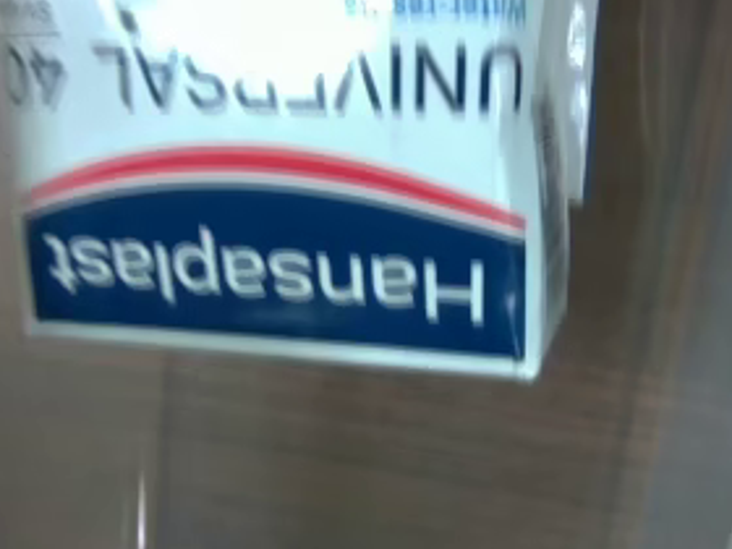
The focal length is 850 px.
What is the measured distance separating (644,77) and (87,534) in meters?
0.170

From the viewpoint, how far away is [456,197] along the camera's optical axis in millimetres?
107

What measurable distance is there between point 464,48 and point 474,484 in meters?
0.115

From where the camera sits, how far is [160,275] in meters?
0.120

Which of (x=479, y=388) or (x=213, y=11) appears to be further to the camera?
(x=479, y=388)

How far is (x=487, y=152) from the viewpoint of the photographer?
105mm

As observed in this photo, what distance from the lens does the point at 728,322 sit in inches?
6.85

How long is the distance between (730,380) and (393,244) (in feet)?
0.333

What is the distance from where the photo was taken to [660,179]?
0.173 metres

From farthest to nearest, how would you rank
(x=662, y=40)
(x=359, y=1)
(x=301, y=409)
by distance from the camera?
(x=301, y=409), (x=662, y=40), (x=359, y=1)

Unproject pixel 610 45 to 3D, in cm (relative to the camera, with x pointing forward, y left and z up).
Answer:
(17.2, -5.0, 4.6)

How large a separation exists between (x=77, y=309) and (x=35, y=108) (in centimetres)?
2.9

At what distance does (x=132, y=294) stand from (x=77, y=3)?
0.039 metres

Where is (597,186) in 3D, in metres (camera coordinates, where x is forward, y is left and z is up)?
(0.176, -0.048, 0.018)

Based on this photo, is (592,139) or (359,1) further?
(592,139)

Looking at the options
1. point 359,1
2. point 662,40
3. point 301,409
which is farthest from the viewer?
point 301,409

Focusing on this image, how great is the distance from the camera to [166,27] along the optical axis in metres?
0.110

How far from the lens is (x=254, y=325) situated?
0.119m

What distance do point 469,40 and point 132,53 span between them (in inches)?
1.70

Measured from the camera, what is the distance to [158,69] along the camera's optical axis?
0.112 metres

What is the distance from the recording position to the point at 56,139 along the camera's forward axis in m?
0.118

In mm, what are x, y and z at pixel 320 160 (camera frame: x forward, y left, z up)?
(109, 6, 14)

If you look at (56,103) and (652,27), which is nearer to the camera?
(56,103)
